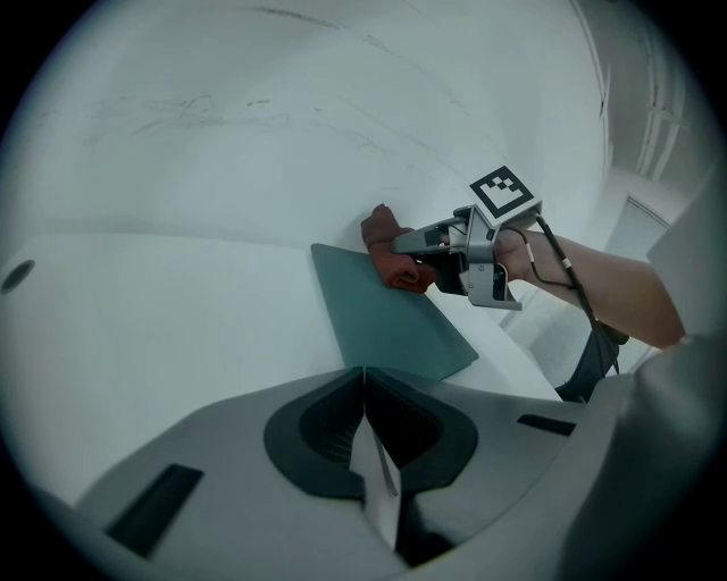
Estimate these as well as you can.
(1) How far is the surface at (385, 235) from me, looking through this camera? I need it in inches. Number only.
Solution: 10.0
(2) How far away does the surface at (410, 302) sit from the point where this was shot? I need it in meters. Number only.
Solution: 0.214
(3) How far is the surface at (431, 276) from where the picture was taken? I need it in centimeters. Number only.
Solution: 23.5
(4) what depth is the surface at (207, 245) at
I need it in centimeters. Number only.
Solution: 16.9
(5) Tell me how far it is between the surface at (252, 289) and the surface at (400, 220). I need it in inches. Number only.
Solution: 9.9
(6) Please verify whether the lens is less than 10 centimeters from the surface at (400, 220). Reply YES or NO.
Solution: NO
